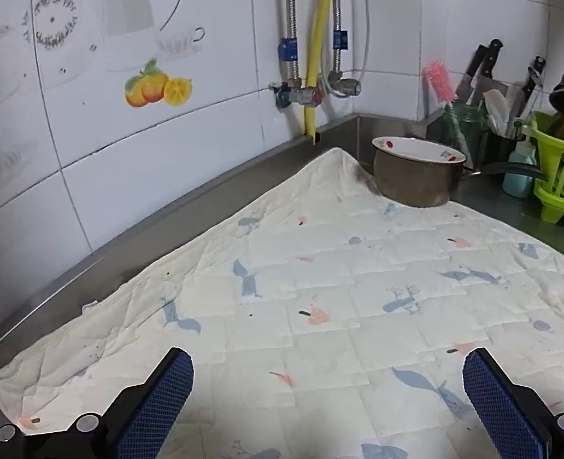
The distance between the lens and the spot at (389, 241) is 50 cm.
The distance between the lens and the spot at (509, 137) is 63 cm.
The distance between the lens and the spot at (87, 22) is 27 cm.
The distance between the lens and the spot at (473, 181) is 68 cm.
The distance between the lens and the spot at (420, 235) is 51 cm.
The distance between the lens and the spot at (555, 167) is 46 cm.
